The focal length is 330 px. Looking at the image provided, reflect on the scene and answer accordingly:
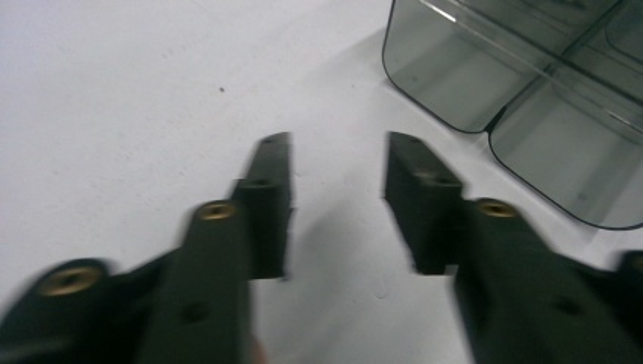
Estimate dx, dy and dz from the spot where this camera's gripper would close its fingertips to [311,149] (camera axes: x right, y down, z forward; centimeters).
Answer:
(-0.9, -0.9, 3.3)

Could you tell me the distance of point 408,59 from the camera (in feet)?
0.568

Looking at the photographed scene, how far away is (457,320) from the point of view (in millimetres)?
109

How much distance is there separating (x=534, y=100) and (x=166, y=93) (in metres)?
0.179

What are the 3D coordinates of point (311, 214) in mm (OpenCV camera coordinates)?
(-4, 12, 126)

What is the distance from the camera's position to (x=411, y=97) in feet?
0.522

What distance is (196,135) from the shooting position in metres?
0.141

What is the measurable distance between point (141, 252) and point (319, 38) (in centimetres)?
13.6

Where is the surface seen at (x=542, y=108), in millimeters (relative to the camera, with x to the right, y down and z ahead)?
(109, -36, 161)

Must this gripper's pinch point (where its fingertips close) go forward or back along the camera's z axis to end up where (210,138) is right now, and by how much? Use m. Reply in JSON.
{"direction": "forward", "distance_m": 0.033}

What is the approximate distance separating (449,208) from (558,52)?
0.555ft

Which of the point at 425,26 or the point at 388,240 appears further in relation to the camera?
the point at 425,26

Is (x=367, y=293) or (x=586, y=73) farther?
(x=586, y=73)

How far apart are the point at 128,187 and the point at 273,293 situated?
0.231 ft

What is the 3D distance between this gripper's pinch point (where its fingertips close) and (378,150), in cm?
4.1

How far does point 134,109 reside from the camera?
0.146 metres

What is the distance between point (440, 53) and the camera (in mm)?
177

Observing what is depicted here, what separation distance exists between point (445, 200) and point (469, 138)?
0.086 meters

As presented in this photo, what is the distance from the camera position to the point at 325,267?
11.6 cm

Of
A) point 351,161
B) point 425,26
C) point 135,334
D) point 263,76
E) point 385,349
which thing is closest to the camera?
point 135,334

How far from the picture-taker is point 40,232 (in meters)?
0.115

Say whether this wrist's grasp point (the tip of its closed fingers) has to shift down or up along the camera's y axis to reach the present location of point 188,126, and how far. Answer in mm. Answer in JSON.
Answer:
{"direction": "up", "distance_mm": 20}

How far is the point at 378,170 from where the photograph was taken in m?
0.138

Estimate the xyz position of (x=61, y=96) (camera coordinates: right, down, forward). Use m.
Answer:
(-0.117, -0.039, 0.147)

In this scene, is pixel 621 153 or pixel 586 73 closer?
pixel 621 153

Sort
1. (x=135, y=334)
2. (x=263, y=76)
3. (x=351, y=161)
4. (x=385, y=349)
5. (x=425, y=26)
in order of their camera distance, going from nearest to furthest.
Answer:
(x=135, y=334), (x=385, y=349), (x=351, y=161), (x=263, y=76), (x=425, y=26)
